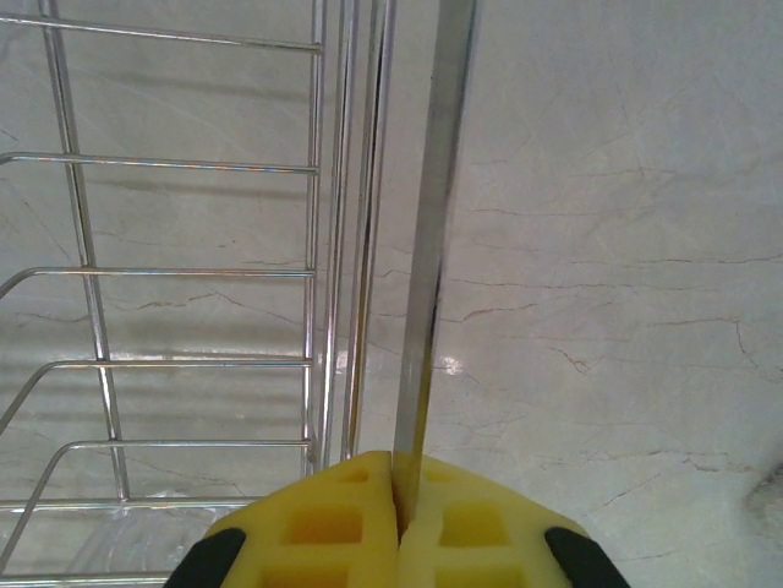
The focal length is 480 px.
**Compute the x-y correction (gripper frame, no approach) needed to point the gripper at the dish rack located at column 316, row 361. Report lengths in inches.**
left by 1.1 in and down by 1.2 in

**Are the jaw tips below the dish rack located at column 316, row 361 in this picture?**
yes

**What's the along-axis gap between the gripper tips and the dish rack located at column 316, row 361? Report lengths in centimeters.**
8.4 cm

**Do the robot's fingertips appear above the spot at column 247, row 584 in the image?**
yes

